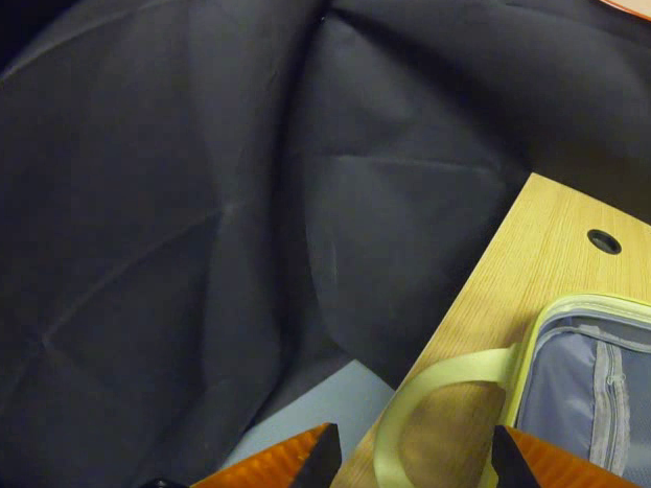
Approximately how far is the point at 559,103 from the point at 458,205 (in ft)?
0.86

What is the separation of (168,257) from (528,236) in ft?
1.53

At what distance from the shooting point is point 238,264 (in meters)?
0.52

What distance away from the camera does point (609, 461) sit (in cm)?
9.7

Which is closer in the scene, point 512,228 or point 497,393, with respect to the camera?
point 497,393

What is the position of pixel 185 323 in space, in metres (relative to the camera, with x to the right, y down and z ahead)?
(-0.230, 0.130, 0.483)

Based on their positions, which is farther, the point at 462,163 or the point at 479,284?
the point at 462,163

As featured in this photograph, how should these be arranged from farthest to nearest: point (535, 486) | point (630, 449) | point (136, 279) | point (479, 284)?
point (136, 279) > point (479, 284) > point (630, 449) > point (535, 486)

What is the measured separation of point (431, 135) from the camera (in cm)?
49.6

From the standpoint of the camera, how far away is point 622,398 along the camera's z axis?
0.13m

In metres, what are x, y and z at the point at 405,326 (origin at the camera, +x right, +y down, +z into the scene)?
(0.169, 0.201, 0.672)

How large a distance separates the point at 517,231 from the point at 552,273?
78 millimetres

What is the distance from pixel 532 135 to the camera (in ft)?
1.33

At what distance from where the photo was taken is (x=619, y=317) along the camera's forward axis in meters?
0.17

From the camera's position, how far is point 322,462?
10.2cm

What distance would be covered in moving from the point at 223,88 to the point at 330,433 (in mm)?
455

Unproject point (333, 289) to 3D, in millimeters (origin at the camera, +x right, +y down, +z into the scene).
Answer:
(16, 106, 675)

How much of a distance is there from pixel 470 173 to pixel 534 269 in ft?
0.92

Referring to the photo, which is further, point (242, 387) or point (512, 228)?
point (242, 387)

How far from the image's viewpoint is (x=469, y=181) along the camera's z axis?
1.676 ft

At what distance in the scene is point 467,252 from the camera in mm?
566

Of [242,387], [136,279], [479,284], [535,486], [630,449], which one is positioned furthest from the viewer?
[242,387]

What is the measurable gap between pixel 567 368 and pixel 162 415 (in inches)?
24.88
